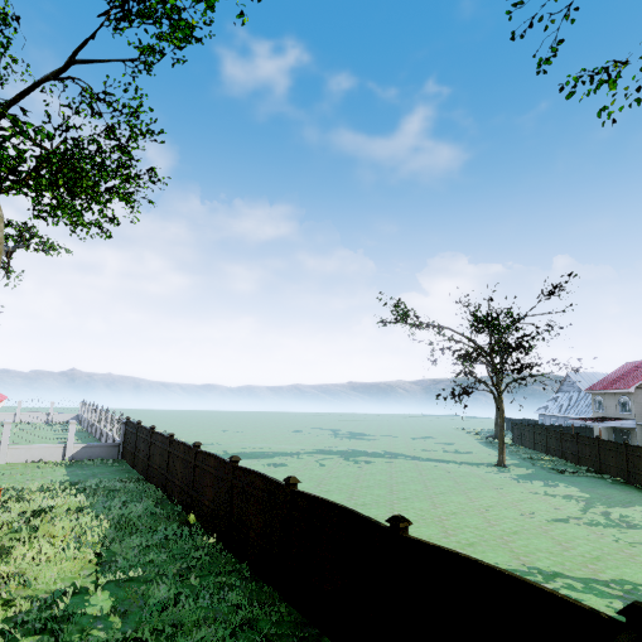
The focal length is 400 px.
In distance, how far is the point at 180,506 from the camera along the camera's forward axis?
1489cm

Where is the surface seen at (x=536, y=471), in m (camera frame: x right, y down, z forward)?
(15.18, 10.66, 28.92)

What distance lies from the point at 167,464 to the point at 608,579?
15.3 m

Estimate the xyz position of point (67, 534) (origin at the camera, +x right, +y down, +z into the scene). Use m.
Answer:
(-7.15, 6.03, 11.11)

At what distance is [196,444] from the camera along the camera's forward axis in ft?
47.0

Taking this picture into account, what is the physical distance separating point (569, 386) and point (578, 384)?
3574 millimetres

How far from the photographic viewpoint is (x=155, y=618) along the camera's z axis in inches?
291

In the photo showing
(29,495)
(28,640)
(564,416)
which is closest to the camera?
(28,640)

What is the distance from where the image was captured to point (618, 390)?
130 ft

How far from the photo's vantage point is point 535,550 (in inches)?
503

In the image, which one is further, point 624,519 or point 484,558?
point 624,519

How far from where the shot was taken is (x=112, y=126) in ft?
93.5

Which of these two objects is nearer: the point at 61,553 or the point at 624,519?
the point at 61,553

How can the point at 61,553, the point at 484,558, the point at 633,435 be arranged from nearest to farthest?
the point at 61,553, the point at 484,558, the point at 633,435

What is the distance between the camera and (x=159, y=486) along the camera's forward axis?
1744cm

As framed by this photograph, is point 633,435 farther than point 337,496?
Yes

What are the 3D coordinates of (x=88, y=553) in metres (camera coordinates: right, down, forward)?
(-6.25, 6.26, 10.62)

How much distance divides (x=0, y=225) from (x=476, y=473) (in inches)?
1395

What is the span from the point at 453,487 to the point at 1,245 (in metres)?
32.1

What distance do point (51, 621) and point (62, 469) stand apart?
15.8 m

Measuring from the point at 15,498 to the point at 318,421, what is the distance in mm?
59865

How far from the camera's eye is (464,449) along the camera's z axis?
40253 millimetres

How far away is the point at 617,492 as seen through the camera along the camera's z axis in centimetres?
2245
